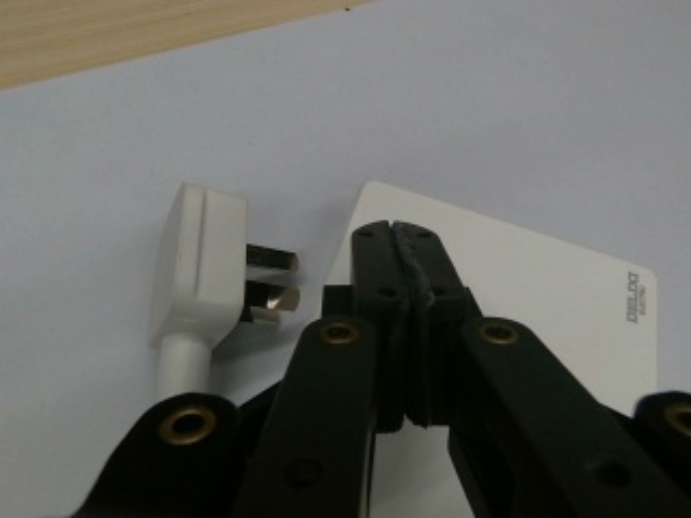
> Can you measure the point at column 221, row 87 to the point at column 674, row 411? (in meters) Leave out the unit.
0.170
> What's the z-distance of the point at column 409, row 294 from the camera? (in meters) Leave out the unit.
0.085
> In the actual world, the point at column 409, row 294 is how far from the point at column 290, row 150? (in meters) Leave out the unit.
0.097
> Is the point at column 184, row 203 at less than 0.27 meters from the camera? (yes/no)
yes
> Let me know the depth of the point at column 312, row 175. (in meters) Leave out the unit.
0.162
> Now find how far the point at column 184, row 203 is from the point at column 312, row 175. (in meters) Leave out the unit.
0.058
